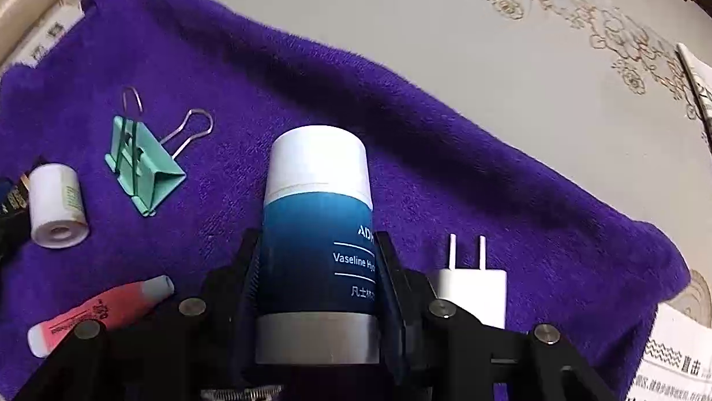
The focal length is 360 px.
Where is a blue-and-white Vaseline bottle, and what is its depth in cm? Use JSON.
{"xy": [319, 208], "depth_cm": 10.2}
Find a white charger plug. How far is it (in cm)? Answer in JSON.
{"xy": [472, 283], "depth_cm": 10.5}
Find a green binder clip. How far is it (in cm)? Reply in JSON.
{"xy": [143, 162], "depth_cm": 13.7}
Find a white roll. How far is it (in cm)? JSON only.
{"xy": [56, 205], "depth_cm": 12.5}
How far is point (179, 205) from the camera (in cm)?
14.8
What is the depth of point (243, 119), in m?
0.166
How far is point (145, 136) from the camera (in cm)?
14.8
